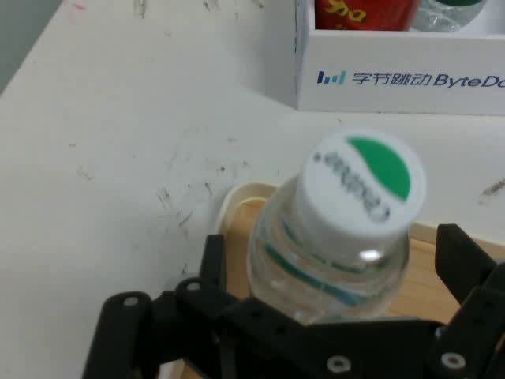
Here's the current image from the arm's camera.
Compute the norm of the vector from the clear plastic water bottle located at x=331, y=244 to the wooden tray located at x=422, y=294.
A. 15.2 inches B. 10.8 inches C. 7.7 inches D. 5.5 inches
C. 7.7 inches
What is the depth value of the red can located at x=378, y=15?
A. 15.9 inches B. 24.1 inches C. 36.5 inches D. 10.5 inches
D. 10.5 inches
